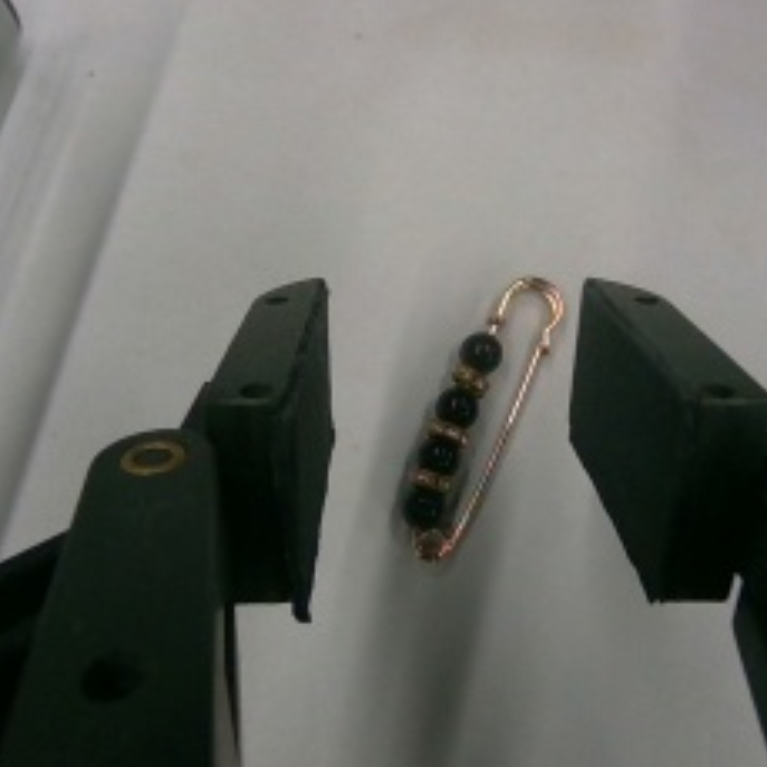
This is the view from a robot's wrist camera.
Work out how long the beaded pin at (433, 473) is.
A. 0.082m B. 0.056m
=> B
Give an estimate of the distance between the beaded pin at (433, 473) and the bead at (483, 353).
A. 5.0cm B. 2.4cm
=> B
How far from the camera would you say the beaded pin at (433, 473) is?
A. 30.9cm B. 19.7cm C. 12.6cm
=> C
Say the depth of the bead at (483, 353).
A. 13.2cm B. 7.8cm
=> A
